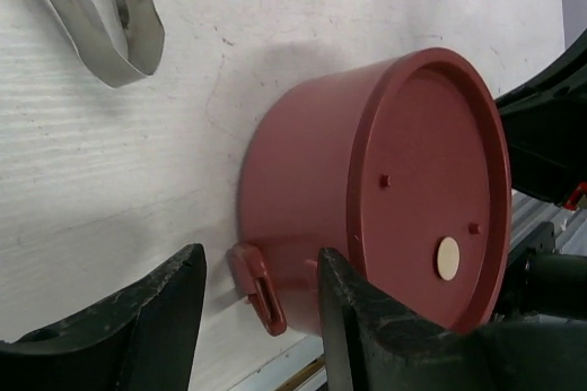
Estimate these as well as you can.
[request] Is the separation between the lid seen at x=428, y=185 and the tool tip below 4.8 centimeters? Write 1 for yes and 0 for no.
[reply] 0
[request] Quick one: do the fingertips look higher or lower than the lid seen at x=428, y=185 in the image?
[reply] lower
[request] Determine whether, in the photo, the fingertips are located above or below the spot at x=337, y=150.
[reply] below
